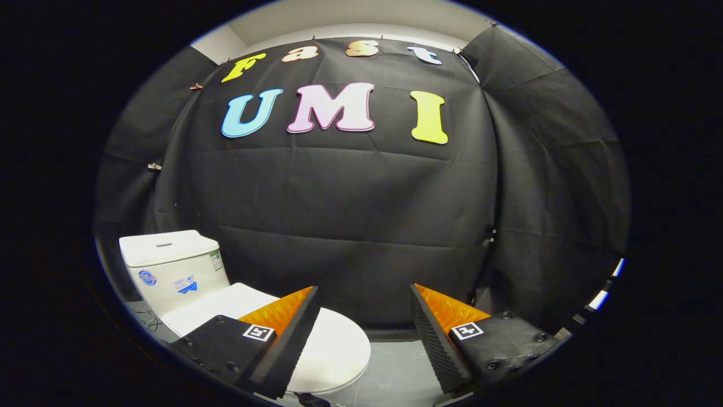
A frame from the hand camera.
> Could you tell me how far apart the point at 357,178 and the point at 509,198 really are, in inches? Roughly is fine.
26
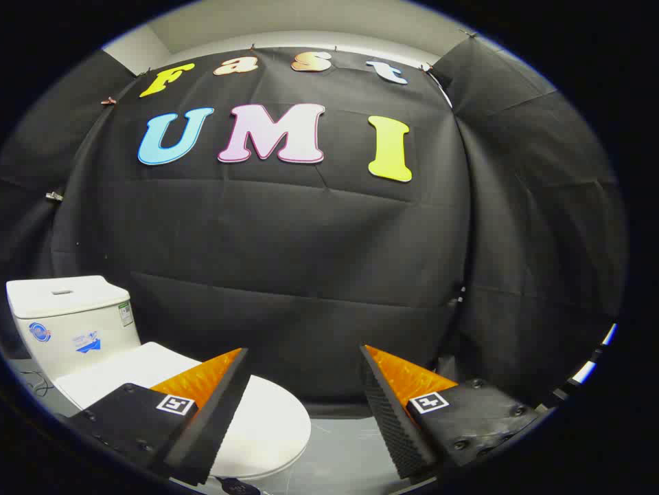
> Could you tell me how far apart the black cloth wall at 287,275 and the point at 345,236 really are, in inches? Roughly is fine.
9
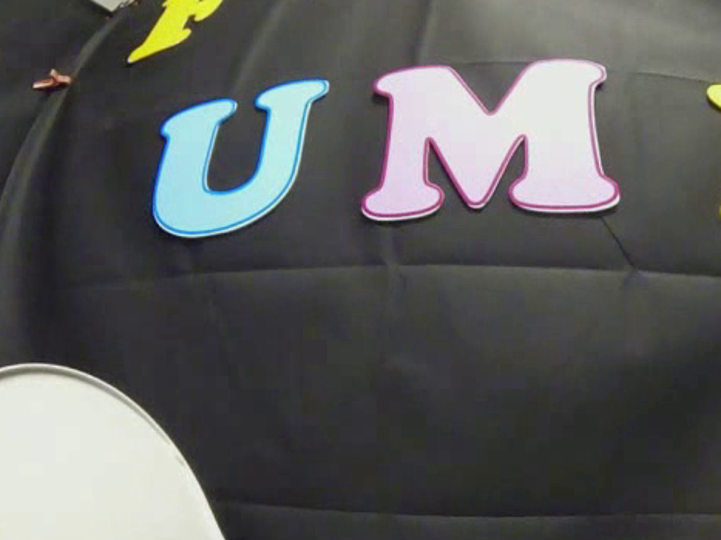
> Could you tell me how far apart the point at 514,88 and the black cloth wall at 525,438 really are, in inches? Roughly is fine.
24
